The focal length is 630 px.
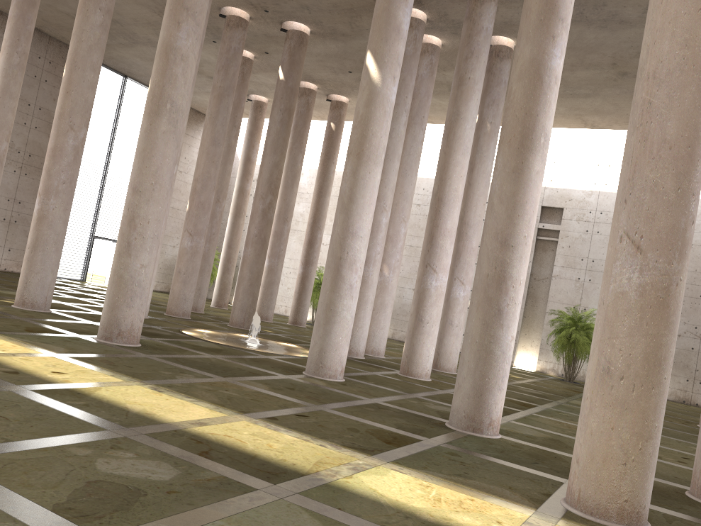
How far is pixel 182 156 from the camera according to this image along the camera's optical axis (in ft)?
116

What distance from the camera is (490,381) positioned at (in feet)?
31.8

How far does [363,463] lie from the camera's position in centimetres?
676

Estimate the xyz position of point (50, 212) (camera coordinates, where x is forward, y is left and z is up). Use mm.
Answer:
(14959, 7152, 1208)

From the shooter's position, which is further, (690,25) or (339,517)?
(690,25)

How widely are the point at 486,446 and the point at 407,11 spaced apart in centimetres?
898

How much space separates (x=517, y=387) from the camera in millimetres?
18718

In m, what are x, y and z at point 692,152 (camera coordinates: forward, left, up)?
(6.39, -3.47, 1.12)

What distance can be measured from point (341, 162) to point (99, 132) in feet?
40.2

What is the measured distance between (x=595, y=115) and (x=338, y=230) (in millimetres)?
16347

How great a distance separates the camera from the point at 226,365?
12.0m

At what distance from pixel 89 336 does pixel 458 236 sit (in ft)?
36.9

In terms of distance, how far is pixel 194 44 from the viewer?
12500 mm

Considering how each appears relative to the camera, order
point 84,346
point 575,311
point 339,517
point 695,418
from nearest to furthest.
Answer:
1. point 339,517
2. point 84,346
3. point 695,418
4. point 575,311

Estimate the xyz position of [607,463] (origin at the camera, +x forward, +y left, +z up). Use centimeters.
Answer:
(627, -255, -199)

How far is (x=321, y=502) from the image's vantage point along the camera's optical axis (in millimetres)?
5251

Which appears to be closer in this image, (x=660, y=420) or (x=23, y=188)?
(x=660, y=420)

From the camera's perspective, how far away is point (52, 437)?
5.62 metres

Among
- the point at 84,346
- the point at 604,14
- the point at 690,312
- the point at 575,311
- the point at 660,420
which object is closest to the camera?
the point at 660,420

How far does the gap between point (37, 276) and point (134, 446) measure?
35.1 ft

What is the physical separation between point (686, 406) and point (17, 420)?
24.3 meters

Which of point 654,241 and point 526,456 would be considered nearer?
point 654,241

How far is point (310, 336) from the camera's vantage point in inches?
919
